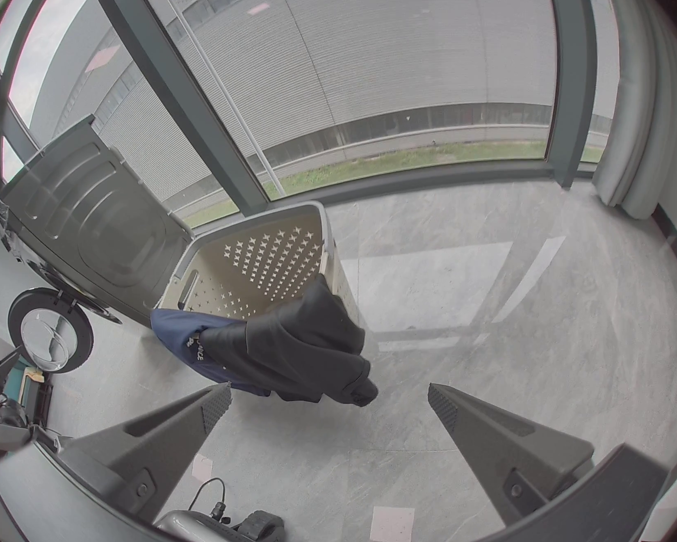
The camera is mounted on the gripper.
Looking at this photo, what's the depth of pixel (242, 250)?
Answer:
approx. 20.1 inches
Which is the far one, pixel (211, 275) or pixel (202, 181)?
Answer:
pixel (202, 181)
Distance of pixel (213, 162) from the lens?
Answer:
approx. 28.9 inches
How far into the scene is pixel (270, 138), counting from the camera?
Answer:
approx. 32.3 inches
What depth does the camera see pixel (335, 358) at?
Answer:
approx. 10.8 inches
